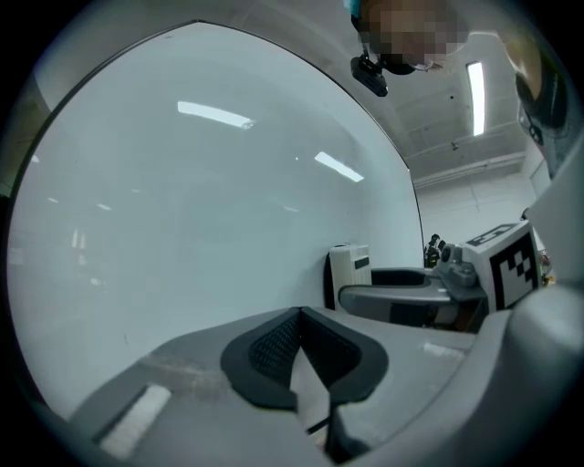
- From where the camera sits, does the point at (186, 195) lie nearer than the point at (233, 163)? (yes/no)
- Yes.
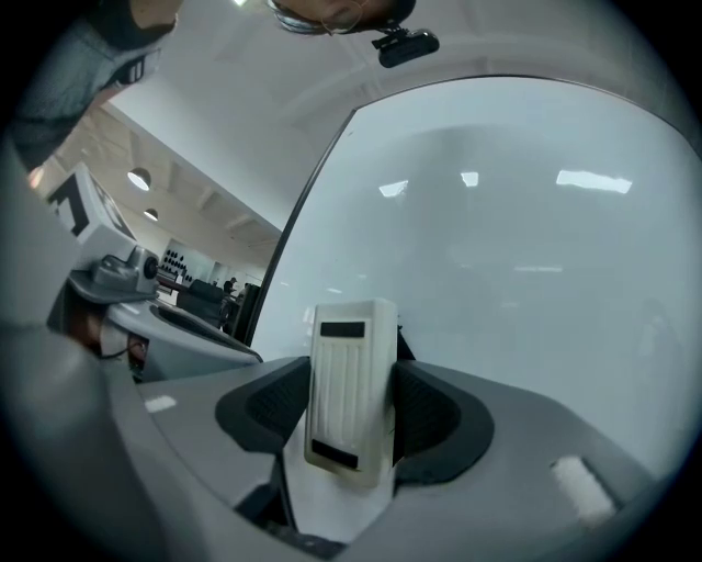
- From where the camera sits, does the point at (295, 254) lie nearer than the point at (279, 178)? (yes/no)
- Yes.
